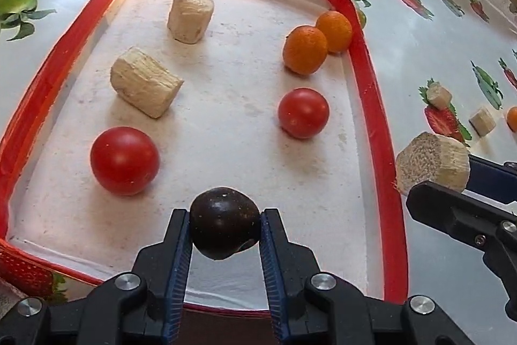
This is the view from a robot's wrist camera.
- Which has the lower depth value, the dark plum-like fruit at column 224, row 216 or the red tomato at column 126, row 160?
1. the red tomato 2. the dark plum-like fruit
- 2.
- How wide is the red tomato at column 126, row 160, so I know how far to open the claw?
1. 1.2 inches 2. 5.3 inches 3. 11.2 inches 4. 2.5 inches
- 1.
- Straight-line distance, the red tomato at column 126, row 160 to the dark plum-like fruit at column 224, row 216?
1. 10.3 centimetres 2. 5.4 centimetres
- 2.
